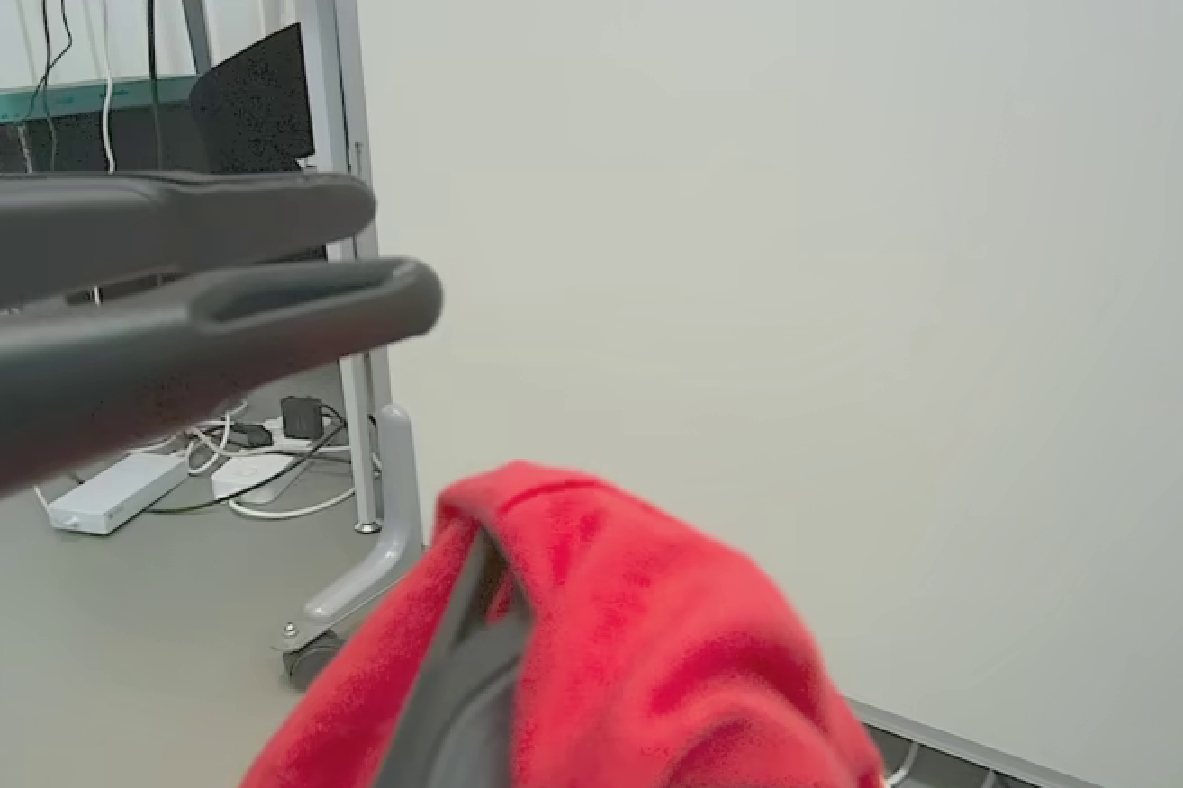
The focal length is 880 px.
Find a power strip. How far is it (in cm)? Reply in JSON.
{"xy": [128, 493], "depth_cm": 123.4}
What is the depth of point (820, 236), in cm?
62.5
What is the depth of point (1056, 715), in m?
0.668
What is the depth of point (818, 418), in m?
0.681
